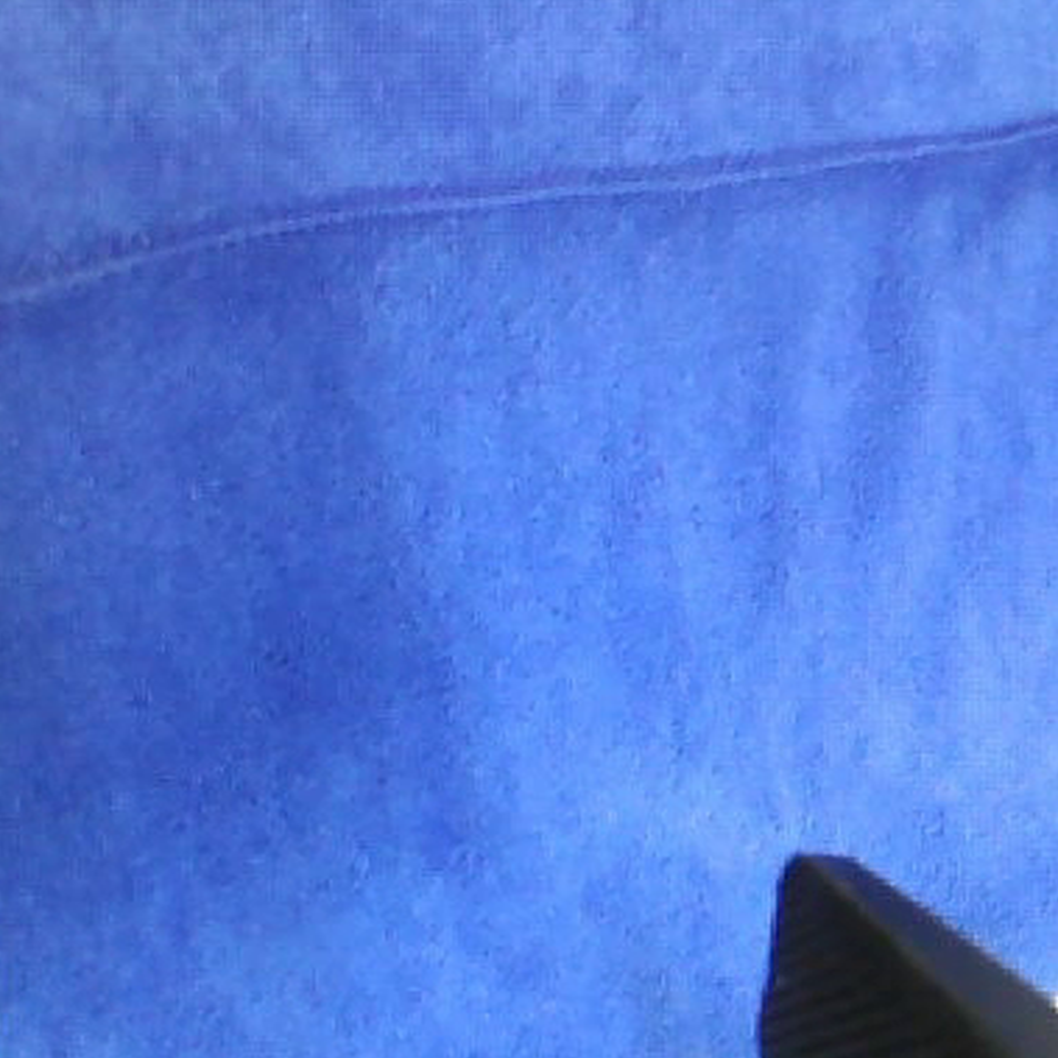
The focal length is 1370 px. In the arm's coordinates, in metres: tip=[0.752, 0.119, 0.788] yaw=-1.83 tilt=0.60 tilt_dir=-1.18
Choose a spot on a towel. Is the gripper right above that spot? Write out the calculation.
Towel: at (406, 629)
Where the gripper would land: (131, 837)
Error right in the image ≈ 0.041 m
Error up in the image ≈ 0.025 m
Image right, in the arm's axes = (cos(yaw), sin(yaw)) = (cos(-1.83), sin(-1.83)) = (-0.256, -0.967)
Image up, in the arm's axes = (-sin(yaw), cos(yaw)) = (0.967, -0.256)
Move = error right · image right + error up · image up = 0.041 · (-0.256, -0.967) + 0.025 · (0.967, -0.256) = (0.014, -0.046) m
Goal = tip + move = (0.752, 0.119) + (0.014, -0.046) = (0.766, 0.073) m
Distance to move = √(0.014² + (-0.046)²) = 0.048 m
Lined up (within 0.02 m)? 0.048 ≥ 0.02, so no
